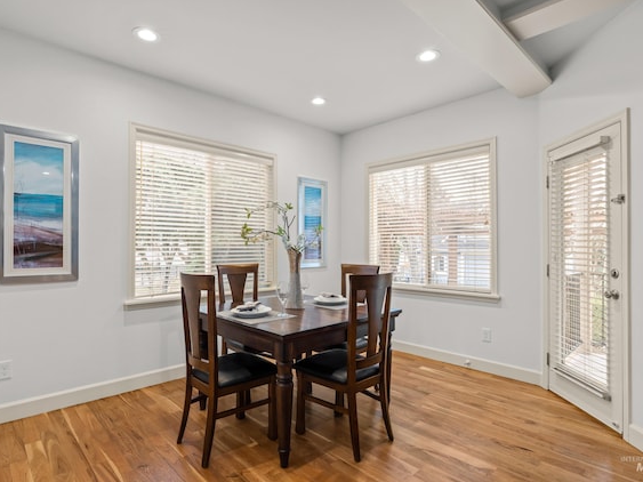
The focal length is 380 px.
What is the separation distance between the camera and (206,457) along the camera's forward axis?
209 centimetres

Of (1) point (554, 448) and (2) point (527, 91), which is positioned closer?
(1) point (554, 448)

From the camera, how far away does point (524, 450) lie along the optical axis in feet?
7.58

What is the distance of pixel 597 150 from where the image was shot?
2.69 meters

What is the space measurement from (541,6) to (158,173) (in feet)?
10.2

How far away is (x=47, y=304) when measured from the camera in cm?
276

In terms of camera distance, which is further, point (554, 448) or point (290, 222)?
point (290, 222)

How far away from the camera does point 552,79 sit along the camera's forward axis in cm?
319

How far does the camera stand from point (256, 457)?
86.5 inches

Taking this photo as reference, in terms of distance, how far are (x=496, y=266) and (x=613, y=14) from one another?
2.11 metres

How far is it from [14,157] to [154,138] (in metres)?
1.05

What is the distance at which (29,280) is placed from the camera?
2675 mm

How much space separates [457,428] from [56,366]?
295 centimetres

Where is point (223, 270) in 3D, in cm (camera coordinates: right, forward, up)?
(-87, 332, -26)

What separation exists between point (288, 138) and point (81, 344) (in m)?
2.98

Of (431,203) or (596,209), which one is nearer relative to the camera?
(596,209)

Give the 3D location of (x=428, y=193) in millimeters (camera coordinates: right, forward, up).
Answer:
(1198, 4237, 530)

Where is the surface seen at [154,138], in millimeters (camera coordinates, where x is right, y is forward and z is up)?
(-1504, 3358, 920)

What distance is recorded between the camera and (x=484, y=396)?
3.13m

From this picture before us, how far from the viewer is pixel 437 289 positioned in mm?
4120

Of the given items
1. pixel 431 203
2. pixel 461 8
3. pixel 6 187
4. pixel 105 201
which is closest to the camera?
pixel 461 8

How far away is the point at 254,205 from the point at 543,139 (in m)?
2.87

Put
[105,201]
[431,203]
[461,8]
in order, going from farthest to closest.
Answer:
[431,203] > [105,201] > [461,8]
